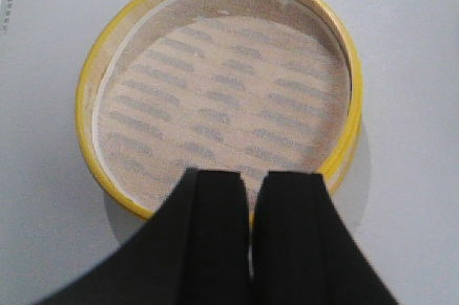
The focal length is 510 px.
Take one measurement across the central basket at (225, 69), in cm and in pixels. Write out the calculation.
Physical size ~ 22.6 cm
Edges: (76, 100), (361, 77)
Size in the image = sqrt((361 - 76)**2 + (100 - 77)**2) = 286 px
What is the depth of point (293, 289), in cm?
7.8
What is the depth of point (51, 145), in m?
0.468
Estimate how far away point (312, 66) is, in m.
0.424
